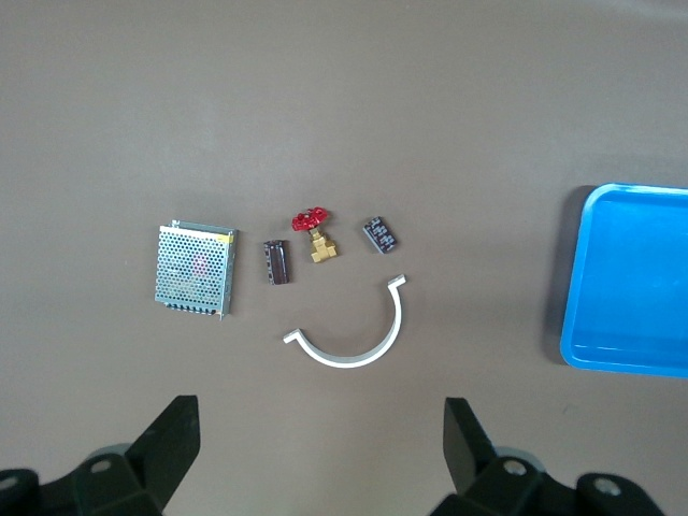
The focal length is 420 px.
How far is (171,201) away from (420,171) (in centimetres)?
36.6

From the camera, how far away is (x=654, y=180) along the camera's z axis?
22.77 inches

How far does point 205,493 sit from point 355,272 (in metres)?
0.449

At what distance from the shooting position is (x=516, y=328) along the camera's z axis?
62.0 centimetres

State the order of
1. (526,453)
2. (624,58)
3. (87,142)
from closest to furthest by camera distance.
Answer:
(624,58)
(87,142)
(526,453)

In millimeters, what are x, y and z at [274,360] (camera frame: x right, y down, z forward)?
(-112, 151, 643)

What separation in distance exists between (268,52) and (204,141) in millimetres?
153

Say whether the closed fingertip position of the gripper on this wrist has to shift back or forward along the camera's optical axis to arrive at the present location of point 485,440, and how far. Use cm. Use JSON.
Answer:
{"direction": "back", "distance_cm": 4.4}

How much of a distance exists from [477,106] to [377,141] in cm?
14.5

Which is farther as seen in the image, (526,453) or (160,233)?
(526,453)

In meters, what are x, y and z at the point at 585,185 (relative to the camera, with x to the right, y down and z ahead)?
(0.335, -0.109, 0.583)

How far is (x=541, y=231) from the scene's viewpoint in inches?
23.47

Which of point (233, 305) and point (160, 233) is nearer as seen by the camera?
point (160, 233)

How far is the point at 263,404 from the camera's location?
656 mm

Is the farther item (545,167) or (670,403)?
(670,403)

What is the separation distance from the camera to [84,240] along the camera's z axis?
62.6cm

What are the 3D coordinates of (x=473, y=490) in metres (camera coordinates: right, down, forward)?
(0.028, 0.051, 0.093)

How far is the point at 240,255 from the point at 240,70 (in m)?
0.261

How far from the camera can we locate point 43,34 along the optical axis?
0.582 meters

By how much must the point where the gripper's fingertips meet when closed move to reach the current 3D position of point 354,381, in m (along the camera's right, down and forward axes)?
(0.021, 0.121, 0.479)

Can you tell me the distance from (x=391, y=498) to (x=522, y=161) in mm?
560

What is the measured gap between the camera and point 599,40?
21.78 inches

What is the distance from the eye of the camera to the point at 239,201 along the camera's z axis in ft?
1.992

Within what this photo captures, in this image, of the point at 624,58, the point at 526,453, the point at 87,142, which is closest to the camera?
the point at 624,58

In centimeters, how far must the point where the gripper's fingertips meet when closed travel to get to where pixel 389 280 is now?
45.9

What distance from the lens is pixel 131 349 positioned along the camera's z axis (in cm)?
65.1

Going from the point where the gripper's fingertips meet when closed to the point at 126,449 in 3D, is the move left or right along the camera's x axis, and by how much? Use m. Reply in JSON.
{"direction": "left", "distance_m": 0.053}
